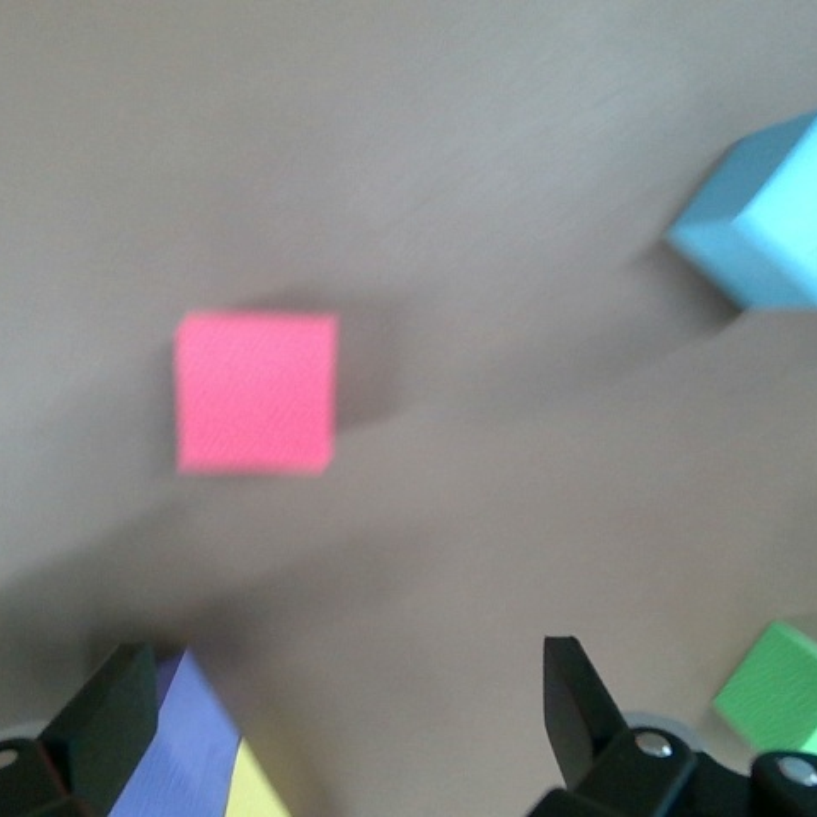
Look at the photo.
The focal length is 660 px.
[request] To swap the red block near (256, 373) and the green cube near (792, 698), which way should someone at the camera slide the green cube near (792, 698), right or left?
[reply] left
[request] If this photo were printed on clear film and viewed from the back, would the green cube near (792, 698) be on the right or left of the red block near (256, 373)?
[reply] left
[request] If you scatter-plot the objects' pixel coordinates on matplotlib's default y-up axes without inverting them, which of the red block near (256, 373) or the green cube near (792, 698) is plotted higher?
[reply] the green cube
